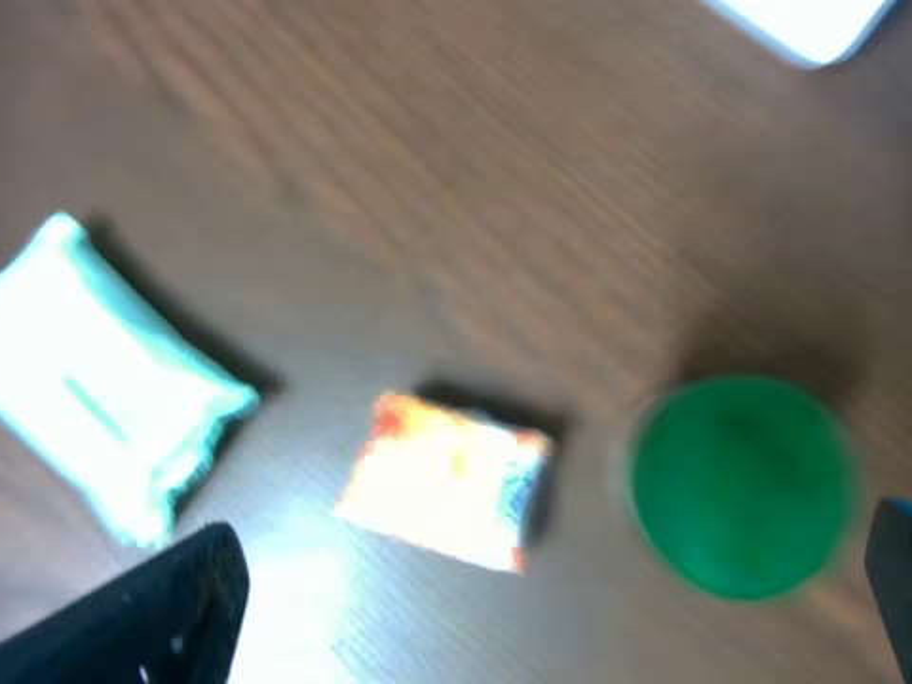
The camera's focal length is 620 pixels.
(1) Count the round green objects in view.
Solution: One
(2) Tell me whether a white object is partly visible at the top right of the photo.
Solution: Yes, a white object with a rounded corner is partly visible there.
(3) When you look at this picture and think about how far things are from the camera, which would you say is nearer, the green-lidded jar at (738, 483) or the thing at (447, 481)?
Solution: green-lidded jar
(4) I'm about to grab the green-lidded jar at (738, 483). How wide is it? [inches] Digits only.
Solution: 2.6
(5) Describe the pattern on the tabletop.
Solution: It has a streaky brown wood grain.
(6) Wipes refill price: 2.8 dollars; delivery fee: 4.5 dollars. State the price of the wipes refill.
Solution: 2.8 dollars
